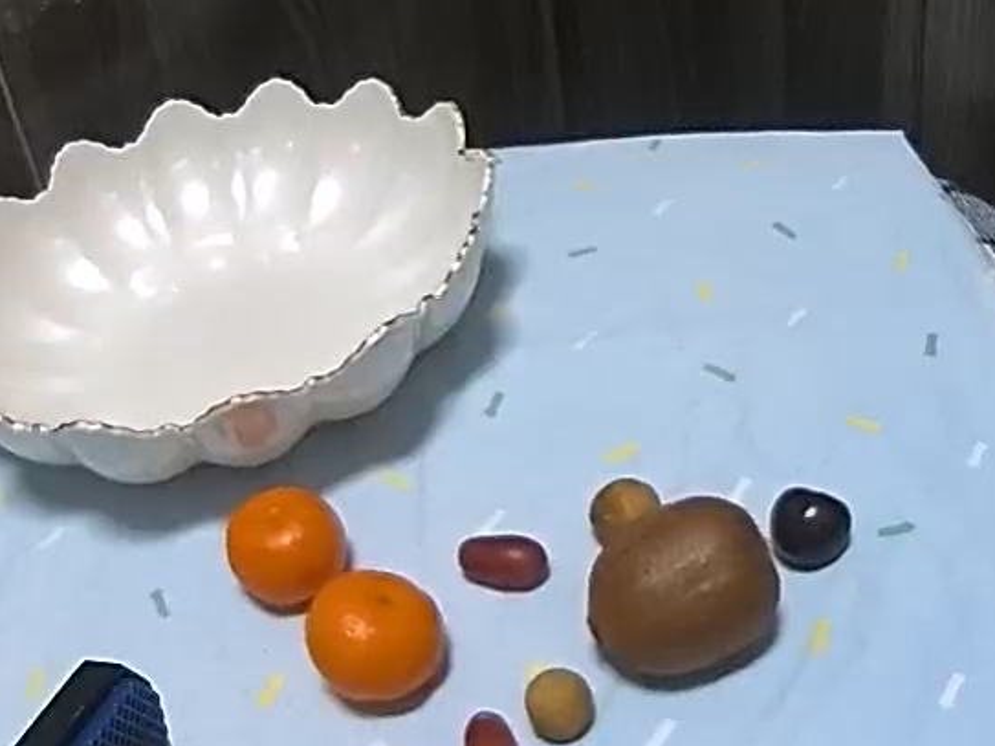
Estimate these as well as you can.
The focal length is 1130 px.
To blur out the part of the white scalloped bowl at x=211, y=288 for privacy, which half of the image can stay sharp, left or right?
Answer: right
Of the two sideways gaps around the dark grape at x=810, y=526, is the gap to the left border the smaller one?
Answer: no
